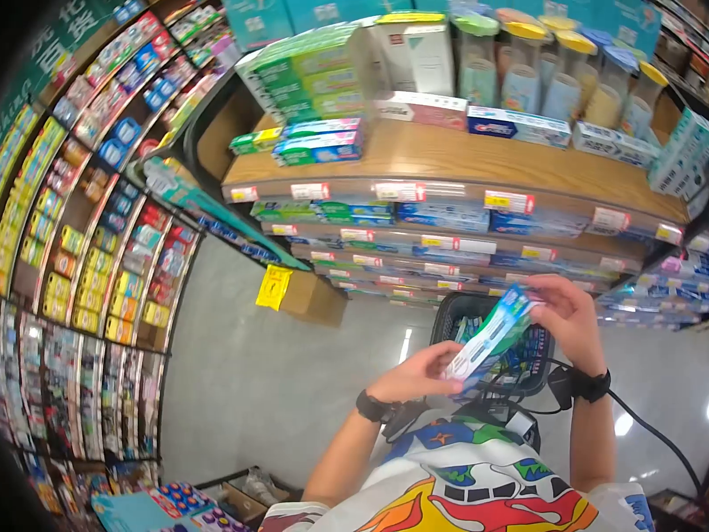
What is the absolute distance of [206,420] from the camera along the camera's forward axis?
1747 mm

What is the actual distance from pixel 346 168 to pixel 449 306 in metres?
0.737

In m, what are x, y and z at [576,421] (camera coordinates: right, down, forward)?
(0.331, 0.242, 0.259)

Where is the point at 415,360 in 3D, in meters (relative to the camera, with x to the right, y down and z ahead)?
(0.086, 0.138, 0.373)

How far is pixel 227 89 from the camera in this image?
0.577 m

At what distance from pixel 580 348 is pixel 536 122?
0.415 m

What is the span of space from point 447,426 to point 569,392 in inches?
9.10

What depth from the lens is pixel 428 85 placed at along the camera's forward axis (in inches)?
17.79

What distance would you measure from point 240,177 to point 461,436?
0.749 m

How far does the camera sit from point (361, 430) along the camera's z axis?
1.230ft

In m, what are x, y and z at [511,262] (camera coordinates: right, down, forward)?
(0.453, -0.011, 0.699)

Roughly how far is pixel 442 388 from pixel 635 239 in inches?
25.81

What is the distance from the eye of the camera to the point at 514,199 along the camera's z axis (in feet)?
1.356

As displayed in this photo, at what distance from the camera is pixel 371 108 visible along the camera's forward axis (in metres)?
0.527

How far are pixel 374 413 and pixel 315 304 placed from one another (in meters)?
0.991

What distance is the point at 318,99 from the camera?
0.486m

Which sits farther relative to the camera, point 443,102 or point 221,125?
point 221,125

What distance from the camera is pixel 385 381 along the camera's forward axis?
14.81 inches

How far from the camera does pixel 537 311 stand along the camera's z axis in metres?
0.271
